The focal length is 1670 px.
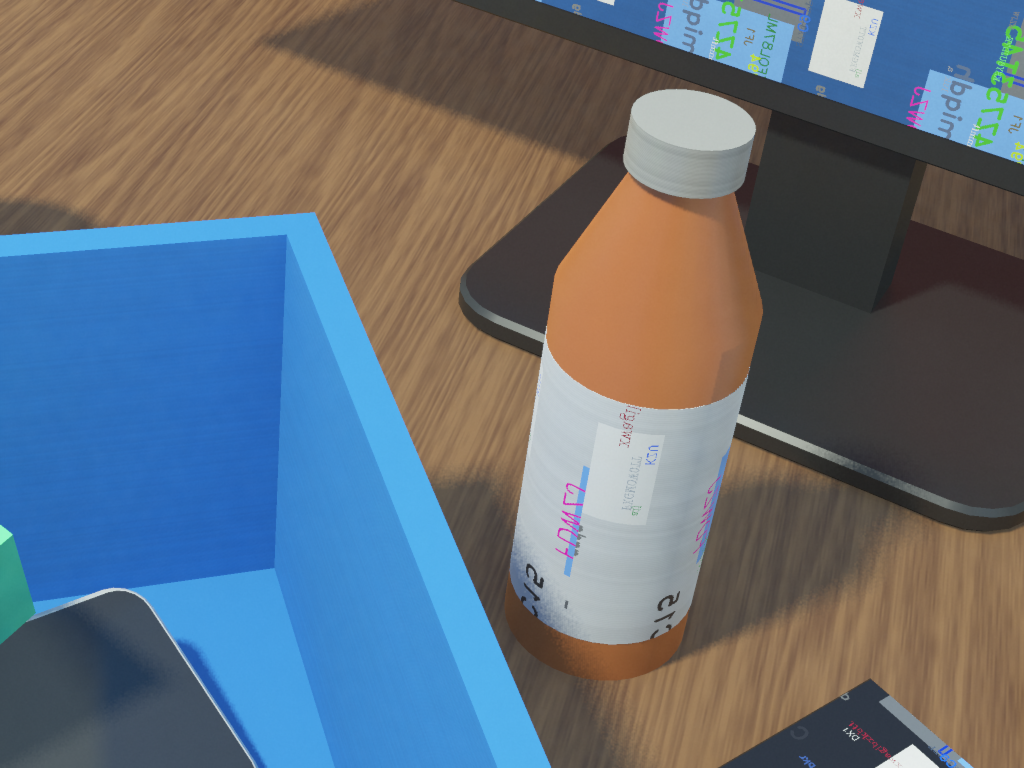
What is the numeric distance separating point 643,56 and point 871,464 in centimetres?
17.2

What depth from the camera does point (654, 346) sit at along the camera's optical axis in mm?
407

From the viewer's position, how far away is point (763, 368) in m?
0.592

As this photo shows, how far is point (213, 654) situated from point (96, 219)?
0.765 feet

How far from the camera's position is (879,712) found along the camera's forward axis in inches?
17.52

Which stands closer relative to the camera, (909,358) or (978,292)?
(909,358)

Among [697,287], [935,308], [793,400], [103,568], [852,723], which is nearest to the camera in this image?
[697,287]

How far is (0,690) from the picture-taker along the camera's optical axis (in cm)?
40.6

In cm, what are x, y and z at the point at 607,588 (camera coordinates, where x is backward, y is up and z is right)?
(-45.6, -5.6, 2.6)

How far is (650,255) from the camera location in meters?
0.403

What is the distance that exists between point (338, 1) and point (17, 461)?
1.405ft

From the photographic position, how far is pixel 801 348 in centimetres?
60.4

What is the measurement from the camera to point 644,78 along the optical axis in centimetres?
78.5

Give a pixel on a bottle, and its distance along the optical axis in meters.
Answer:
[638, 398], 0.416 meters

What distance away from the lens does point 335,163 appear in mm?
691

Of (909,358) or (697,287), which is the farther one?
(909,358)

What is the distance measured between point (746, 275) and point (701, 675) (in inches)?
5.15

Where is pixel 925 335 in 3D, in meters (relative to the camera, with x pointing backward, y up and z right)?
(-0.620, 0.018, 0.154)
